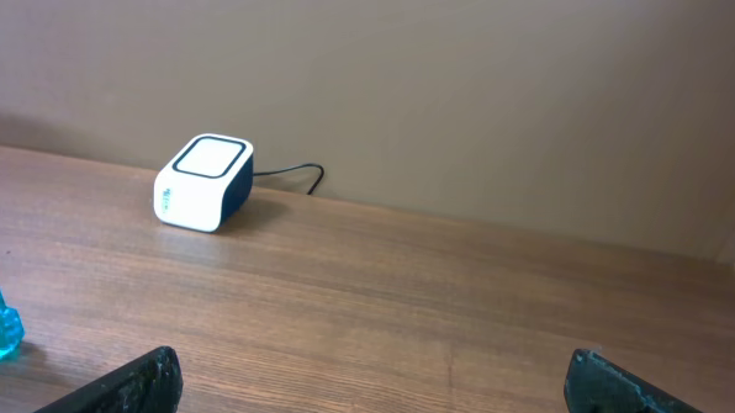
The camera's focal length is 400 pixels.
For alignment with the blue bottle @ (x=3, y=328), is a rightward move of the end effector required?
no
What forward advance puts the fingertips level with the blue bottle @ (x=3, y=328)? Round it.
That'd be 0.15 meters.
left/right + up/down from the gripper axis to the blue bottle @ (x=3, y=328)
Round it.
Move the gripper 0.27 meters left and 0.12 meters down.
